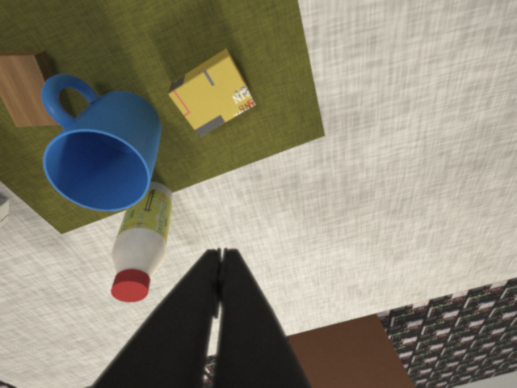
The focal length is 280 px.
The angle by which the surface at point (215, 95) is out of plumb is 90°.
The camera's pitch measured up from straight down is 38°.
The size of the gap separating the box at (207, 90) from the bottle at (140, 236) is 9.2 centimetres.
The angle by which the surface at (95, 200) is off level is 90°.
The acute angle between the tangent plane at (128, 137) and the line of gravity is 0°.
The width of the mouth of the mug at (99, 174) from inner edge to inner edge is 6.9 centimetres.
